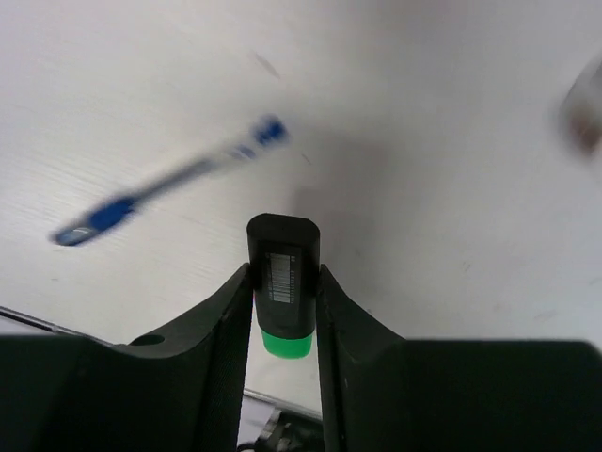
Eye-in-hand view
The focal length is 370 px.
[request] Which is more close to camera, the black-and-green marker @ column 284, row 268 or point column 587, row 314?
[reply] the black-and-green marker @ column 284, row 268
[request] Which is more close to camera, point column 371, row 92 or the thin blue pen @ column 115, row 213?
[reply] point column 371, row 92
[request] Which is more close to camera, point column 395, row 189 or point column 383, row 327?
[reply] point column 383, row 327
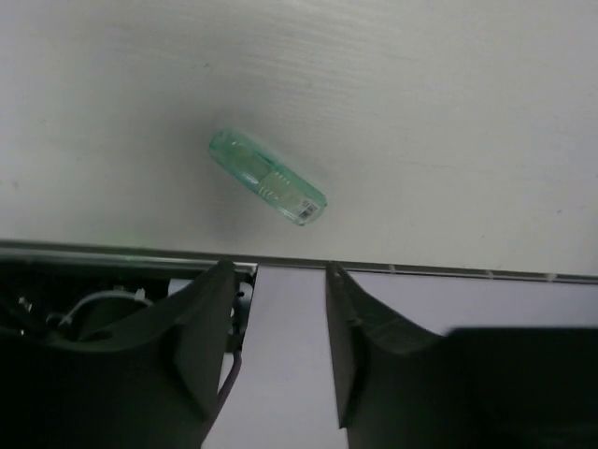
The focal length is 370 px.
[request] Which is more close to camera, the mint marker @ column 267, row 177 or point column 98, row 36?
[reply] point column 98, row 36
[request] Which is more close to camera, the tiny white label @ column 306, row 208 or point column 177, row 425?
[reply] point column 177, row 425
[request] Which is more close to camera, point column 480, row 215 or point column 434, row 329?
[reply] point column 480, row 215
